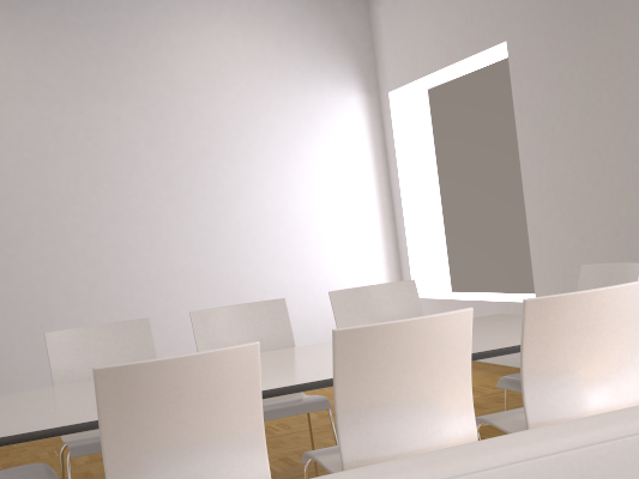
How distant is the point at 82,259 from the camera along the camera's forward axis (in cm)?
929

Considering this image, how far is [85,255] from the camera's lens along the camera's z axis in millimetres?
9307

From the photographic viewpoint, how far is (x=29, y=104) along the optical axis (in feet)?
30.2

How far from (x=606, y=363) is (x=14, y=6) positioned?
7.04 metres

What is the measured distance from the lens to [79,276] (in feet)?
30.5

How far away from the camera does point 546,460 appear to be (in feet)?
5.15

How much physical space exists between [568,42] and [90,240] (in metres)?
4.48

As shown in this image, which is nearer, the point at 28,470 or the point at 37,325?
the point at 28,470

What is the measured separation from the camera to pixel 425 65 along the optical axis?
30.0 feet

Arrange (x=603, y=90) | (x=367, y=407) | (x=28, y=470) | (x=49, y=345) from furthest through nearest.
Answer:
(x=603, y=90) → (x=49, y=345) → (x=28, y=470) → (x=367, y=407)

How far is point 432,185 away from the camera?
1008cm

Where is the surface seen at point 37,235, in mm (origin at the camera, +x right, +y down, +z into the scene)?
(-2344, -26, 9190)

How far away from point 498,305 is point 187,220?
2935 millimetres

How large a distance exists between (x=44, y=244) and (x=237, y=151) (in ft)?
6.10

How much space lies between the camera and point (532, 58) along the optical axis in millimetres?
7436

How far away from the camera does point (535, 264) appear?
304 inches

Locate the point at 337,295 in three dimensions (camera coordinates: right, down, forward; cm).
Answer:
(9, 28, 536)

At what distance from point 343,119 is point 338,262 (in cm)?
135

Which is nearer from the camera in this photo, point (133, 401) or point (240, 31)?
point (133, 401)

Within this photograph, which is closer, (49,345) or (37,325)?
(49,345)

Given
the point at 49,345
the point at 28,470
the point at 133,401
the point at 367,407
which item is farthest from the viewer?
the point at 49,345

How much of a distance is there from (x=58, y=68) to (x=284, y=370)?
235 inches

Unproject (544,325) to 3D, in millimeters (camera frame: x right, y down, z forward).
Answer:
(740, 281, 3437)
